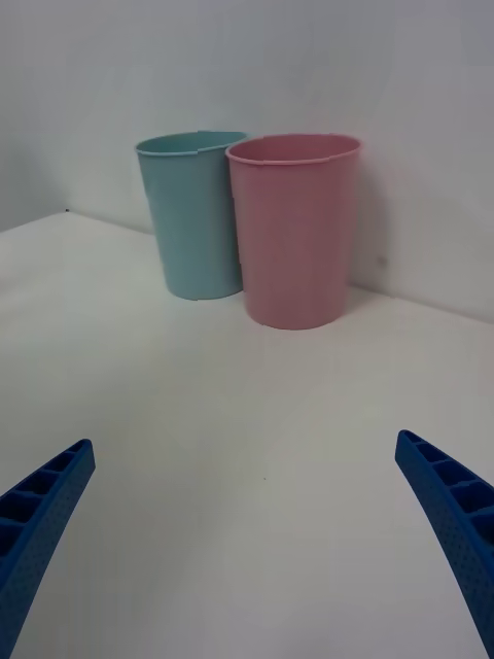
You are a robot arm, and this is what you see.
### Planning a pinch grasp on the pink bin seen at (295, 213): how wide is it? A rough figure will do. Tell me briefly.
Around 15 centimeters, I'd say.

### How far does the pink bin seen at (295, 213) lie from the point of view of this shot? A rough figure will do. Answer in a sentence.
I'd estimate 46 centimeters.

### Any idea how far the light blue bin seen at (187, 188) is from the pink bin seen at (295, 213)? A rough figure will do. Answer in a sentence.
I'd say 16 centimeters.

